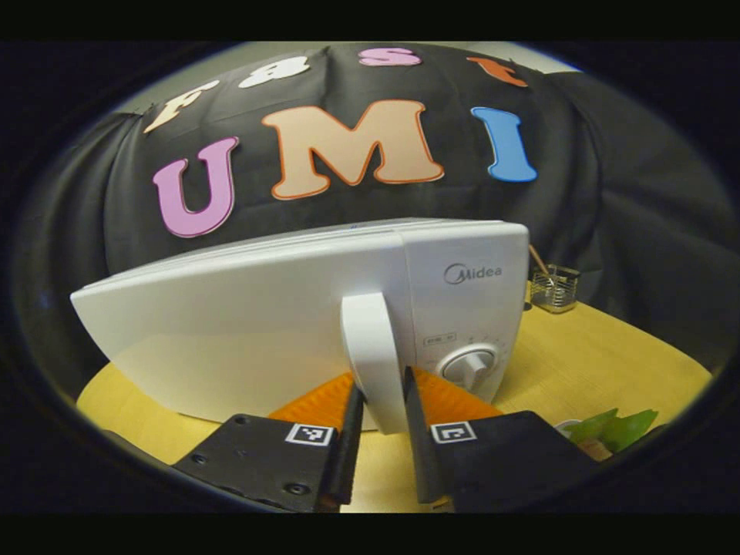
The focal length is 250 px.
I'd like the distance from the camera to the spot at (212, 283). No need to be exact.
11 cm
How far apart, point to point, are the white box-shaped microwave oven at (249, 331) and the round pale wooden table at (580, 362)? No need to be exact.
39 cm
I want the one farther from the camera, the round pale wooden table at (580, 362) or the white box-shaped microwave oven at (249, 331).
the round pale wooden table
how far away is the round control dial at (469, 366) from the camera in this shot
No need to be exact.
13 cm
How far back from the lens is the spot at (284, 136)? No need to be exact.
42 cm
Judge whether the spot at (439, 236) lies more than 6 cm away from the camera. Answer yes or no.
yes
